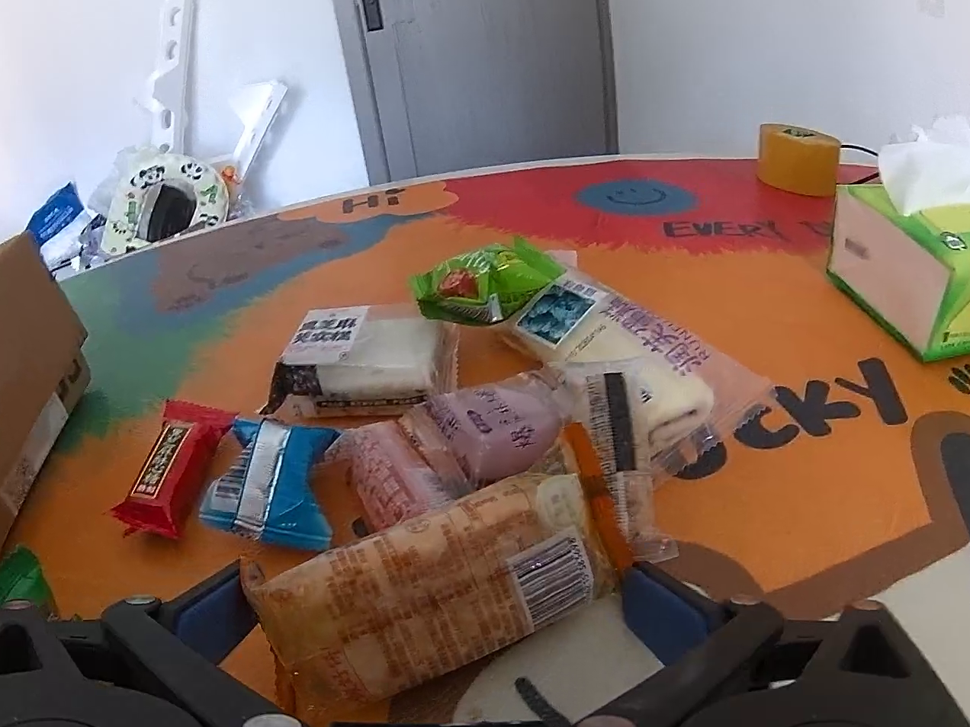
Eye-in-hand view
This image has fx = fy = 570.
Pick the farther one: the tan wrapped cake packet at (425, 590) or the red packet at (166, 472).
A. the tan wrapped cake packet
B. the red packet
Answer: B.
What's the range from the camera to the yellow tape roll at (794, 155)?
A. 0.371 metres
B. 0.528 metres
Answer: A.
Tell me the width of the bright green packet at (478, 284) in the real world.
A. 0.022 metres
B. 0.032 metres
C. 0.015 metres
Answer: B.
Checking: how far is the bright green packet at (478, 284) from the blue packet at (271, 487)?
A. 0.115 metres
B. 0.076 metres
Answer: A.
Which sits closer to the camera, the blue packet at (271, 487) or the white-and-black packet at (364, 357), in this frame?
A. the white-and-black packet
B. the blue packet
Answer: B.
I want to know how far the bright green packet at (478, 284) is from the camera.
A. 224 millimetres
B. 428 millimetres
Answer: A.
